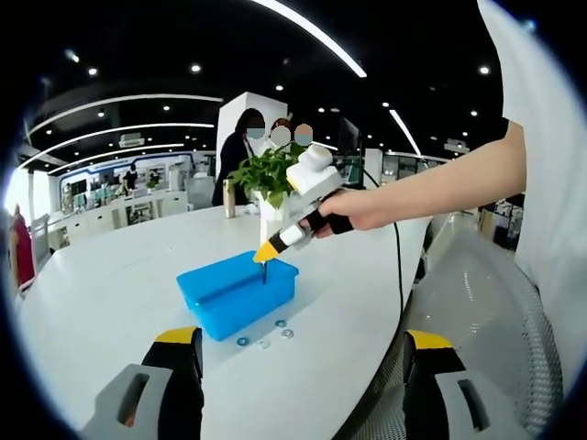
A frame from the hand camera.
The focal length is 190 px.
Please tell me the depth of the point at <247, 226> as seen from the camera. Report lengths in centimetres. The depth is 72.3 cm.
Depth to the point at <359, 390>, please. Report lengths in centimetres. The point at <359, 390> sits about 15.1 cm away.
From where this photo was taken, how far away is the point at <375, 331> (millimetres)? The point at <375, 331> sits about 240 mm away.
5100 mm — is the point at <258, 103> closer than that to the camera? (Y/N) Y
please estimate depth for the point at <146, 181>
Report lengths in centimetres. It's 345.9 cm away.
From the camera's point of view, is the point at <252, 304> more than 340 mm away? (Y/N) N
